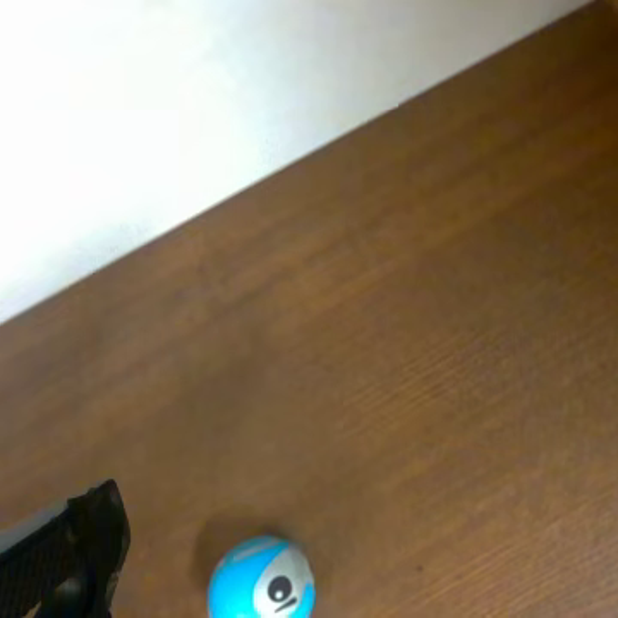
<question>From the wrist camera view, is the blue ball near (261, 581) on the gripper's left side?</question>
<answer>Yes.</answer>
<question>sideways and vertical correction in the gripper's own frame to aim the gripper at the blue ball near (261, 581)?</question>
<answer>7 cm left and 18 cm down.</answer>
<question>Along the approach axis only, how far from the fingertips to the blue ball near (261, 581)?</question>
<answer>Roughly 13 cm.</answer>
